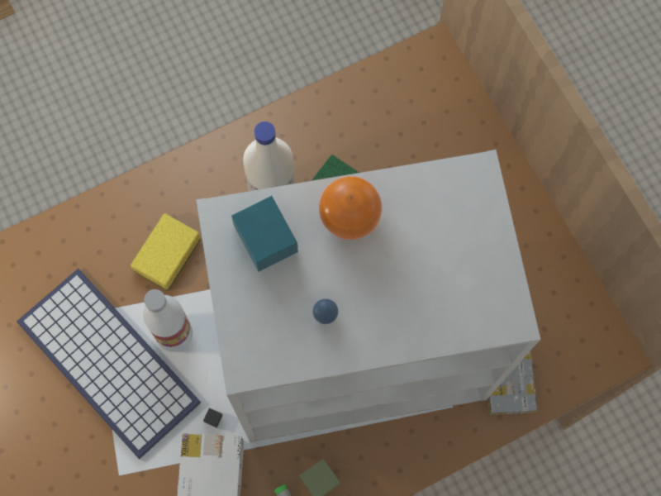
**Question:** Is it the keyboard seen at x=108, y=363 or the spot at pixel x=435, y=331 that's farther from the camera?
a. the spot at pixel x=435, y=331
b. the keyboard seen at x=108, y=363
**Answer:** b. the keyboard seen at x=108, y=363

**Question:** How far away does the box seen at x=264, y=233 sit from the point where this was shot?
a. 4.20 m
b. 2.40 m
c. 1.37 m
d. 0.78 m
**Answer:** c. 1.37 m

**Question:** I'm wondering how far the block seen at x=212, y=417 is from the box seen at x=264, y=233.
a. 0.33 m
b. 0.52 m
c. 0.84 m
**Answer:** b. 0.52 m

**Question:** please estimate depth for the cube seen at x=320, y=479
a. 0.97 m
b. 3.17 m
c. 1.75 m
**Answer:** c. 1.75 m

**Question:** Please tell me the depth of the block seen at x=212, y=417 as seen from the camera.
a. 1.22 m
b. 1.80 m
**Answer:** b. 1.80 m

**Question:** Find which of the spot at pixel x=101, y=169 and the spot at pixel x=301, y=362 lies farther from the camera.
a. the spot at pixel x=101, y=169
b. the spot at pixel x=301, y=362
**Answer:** a. the spot at pixel x=101, y=169

